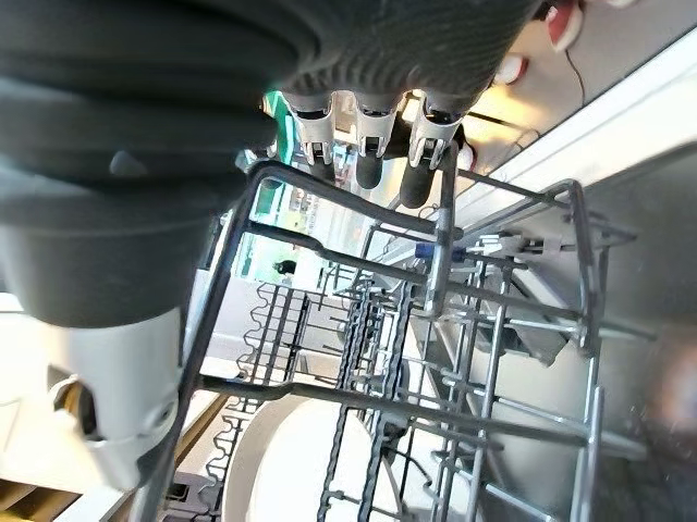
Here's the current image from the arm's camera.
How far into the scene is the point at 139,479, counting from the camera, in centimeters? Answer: 8 centimeters
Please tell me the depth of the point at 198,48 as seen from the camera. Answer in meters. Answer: 0.05 meters
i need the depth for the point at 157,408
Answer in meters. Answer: 0.08 meters
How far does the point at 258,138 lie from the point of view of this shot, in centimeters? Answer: 6 centimeters
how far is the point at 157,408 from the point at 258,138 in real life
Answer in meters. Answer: 0.06 meters
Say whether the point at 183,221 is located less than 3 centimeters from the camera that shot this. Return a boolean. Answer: false
